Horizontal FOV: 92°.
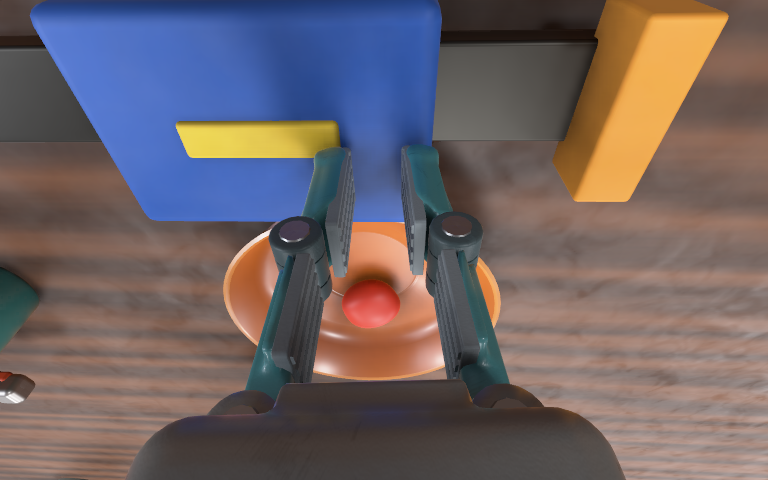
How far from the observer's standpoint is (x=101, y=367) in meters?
0.415

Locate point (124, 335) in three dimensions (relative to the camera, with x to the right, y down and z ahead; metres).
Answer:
(-0.257, 0.095, 0.367)

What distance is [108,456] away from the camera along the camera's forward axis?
64.2 centimetres

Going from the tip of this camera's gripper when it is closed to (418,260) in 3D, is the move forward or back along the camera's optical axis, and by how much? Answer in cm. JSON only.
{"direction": "back", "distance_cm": 1.8}

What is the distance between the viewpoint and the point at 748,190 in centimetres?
23.0

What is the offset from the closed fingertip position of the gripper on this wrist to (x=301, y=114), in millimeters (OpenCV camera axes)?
(-27, -29, -3)

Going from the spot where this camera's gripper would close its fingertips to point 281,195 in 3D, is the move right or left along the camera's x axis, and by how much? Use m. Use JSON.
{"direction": "left", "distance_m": 0.041}

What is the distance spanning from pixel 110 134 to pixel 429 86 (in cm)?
12.0

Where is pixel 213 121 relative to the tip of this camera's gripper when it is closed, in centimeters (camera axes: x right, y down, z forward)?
(-5.9, -2.7, -0.1)

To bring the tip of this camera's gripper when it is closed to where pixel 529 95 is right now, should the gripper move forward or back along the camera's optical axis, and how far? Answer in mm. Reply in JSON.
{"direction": "forward", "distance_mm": 28}

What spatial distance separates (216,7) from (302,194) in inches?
2.74

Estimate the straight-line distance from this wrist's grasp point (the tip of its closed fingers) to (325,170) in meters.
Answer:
0.021

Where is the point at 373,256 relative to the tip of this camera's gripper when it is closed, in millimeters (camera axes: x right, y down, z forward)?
(-5, 28, 134)

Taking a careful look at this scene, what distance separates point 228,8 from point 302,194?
69 mm

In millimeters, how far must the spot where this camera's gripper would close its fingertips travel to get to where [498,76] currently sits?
77

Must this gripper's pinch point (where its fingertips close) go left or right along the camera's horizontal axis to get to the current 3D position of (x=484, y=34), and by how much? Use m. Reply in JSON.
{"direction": "right", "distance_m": 0.045}

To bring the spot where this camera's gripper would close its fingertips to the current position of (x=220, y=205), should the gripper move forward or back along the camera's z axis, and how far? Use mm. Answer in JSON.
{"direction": "forward", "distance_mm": 26}

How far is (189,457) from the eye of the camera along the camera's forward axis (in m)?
0.051

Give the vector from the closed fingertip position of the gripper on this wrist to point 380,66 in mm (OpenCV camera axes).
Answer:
(1, -40, -15)

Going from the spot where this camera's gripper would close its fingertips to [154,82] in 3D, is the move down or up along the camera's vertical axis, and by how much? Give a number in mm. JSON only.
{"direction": "up", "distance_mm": 37}
